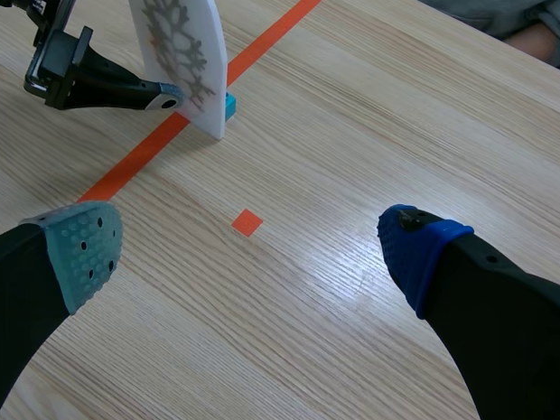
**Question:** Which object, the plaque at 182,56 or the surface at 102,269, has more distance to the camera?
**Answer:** the plaque at 182,56

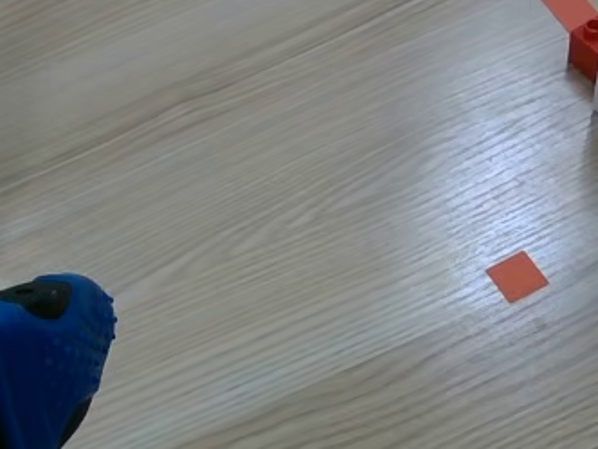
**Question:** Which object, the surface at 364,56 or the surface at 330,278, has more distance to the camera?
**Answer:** the surface at 364,56

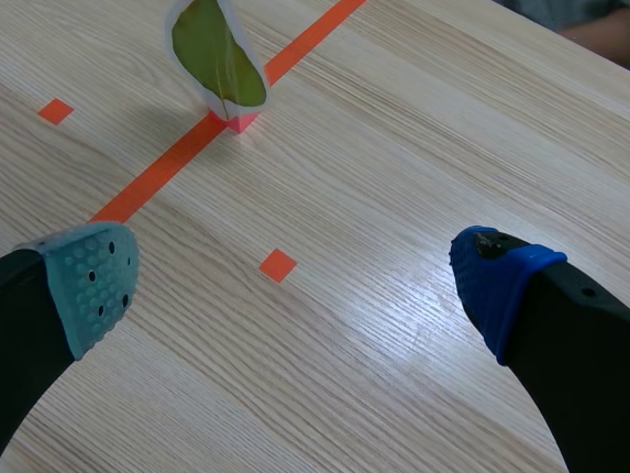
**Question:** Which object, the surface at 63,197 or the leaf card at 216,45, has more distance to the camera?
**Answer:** the surface at 63,197

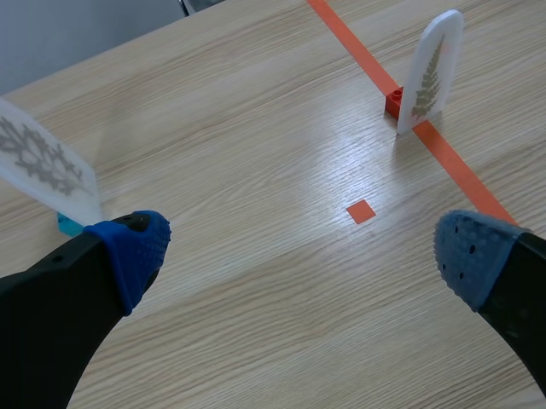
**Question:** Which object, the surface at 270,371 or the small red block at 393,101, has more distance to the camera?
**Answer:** the small red block at 393,101

